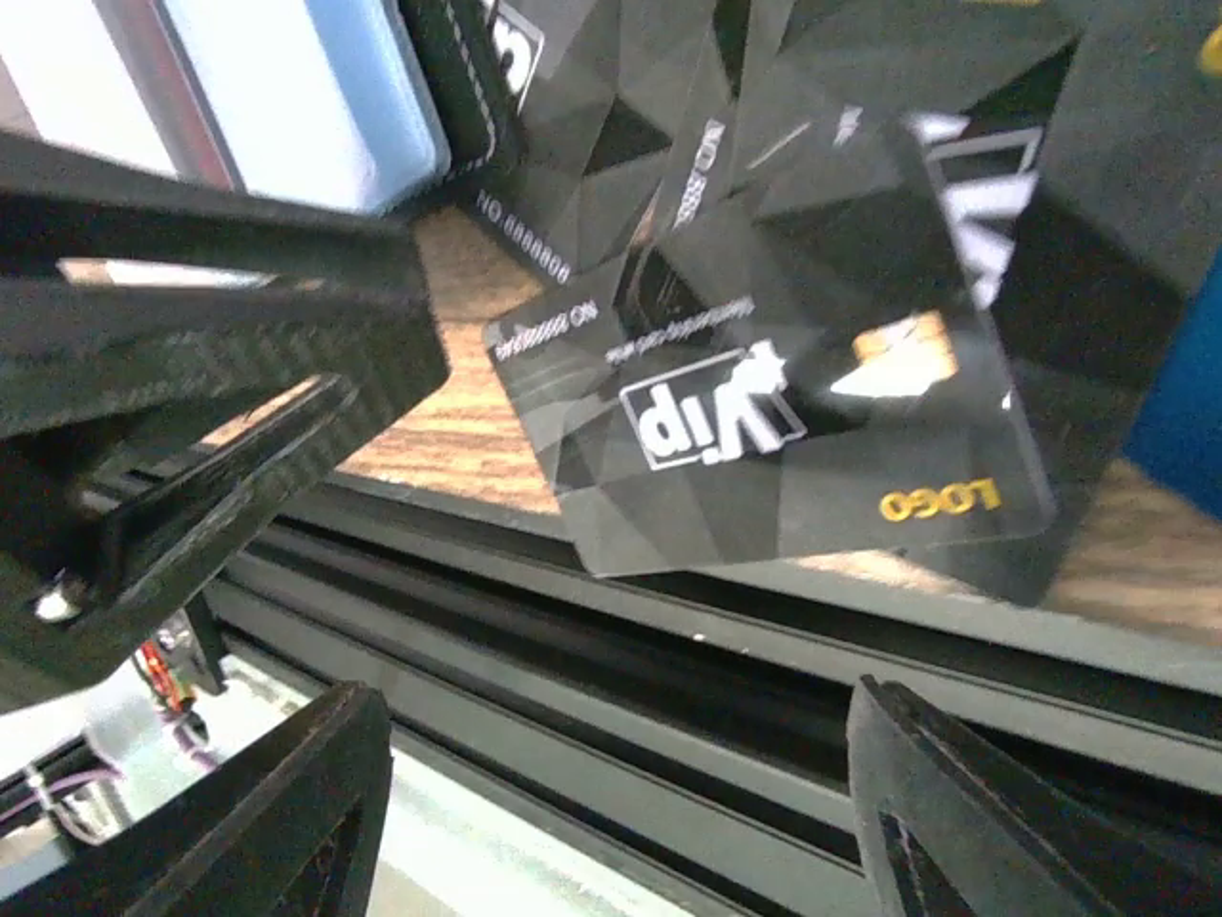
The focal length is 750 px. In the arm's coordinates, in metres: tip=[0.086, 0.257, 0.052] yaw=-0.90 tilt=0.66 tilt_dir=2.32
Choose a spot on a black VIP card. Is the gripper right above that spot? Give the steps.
Black VIP card: at (753, 390)
Spot straight below the gripper: (770, 575)
Offset right in the image ~ -0.007 m
Offset up in the image ~ 0.032 m
Image right, in the arm's axes = (cos(yaw), sin(yaw)) = (cos(-0.90), sin(-0.90)) = (0.622, -0.783)
Image up, in the arm's axes = (-sin(yaw), cos(yaw)) = (0.783, 0.622)
Move = offset right * image right + offset up * image up = -0.007 * (0.622, -0.783) + 0.032 * (0.783, 0.622) = (0.021, 0.025) m
Target = tip + move = (0.086, 0.257) + (0.021, 0.025) = (0.107, 0.282) m
Distance to move = sqrt(0.021**2 + 0.025**2) = 0.033 m
Lined up (within 0.02 m)? 0.033 >= 0.02, so no
